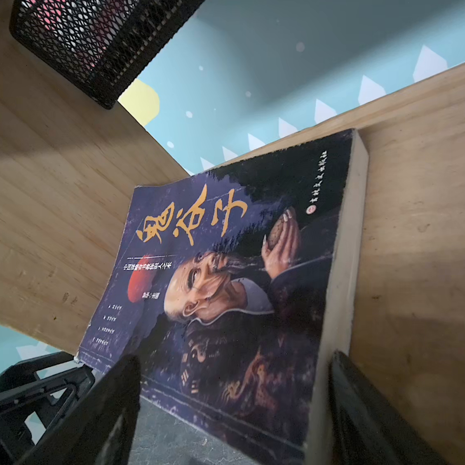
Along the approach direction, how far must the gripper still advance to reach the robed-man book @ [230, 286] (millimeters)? 43 millimetres
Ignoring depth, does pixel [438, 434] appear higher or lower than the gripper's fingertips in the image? lower
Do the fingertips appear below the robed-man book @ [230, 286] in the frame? yes
